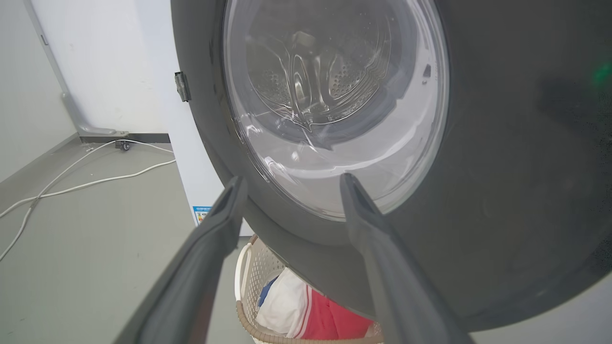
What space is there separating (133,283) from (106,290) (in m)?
0.060

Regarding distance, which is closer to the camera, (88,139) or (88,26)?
(88,26)

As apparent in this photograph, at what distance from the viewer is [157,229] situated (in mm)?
696

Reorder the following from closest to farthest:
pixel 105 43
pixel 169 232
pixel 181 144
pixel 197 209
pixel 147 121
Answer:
pixel 181 144, pixel 197 209, pixel 169 232, pixel 105 43, pixel 147 121

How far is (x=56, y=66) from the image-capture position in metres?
0.871

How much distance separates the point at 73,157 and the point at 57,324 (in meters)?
0.787

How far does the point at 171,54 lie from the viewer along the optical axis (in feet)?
1.245

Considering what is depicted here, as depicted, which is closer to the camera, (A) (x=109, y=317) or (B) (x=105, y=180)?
(A) (x=109, y=317)

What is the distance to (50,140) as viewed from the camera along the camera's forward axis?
2.957ft

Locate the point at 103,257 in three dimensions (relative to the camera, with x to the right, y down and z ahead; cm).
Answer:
(-53.6, 24.7, 61.2)

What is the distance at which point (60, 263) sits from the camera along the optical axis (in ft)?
1.929

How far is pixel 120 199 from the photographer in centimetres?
79.4

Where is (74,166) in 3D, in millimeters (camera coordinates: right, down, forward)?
(-945, 1, 937)

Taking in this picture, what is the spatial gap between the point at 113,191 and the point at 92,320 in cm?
47.5

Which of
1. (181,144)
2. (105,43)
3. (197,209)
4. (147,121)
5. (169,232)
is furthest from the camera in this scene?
(147,121)

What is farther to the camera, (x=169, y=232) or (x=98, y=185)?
(x=98, y=185)

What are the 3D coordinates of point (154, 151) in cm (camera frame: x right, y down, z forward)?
(-66.9, -6.5, 105.0)

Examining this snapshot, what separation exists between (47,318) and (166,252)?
0.268 meters

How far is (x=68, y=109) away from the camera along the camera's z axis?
3.155ft

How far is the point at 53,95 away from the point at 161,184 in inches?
23.10

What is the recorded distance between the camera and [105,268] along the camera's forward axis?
1.921 feet

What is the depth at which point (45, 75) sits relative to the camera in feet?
2.765

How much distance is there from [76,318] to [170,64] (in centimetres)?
58.4
